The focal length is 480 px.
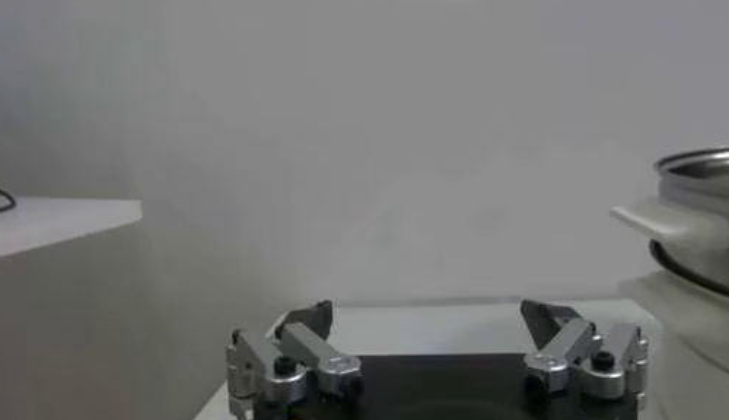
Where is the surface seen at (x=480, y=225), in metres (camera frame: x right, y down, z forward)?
(0.165, 0.022, 0.672)

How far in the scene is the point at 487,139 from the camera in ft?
2.107

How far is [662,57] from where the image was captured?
57.7cm

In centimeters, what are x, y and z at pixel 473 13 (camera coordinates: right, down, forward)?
(14.2, -25.5, 60.7)

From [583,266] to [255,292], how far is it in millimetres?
492

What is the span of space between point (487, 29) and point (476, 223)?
26.3 centimetres

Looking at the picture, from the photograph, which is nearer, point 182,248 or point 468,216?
point 468,216

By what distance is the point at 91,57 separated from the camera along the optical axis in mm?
717

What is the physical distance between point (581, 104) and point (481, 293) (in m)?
0.298

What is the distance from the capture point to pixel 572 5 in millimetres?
583

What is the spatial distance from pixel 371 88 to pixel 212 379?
1.775 ft

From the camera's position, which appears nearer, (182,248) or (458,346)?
(458,346)

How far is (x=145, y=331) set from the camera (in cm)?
81.6

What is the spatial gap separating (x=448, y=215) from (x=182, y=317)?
457 mm

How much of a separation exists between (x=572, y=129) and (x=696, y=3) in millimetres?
212

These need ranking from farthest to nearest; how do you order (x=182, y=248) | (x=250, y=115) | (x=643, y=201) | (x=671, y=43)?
1. (x=182, y=248)
2. (x=250, y=115)
3. (x=671, y=43)
4. (x=643, y=201)

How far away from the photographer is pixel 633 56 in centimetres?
58.3

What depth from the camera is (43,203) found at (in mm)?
553

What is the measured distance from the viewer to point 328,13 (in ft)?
2.102

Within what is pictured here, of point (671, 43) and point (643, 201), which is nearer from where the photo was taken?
point (643, 201)

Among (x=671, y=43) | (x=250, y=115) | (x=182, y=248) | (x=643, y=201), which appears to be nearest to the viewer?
(x=643, y=201)

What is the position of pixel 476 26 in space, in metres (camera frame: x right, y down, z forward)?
(0.146, -0.239, 0.610)

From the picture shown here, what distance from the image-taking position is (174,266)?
776mm
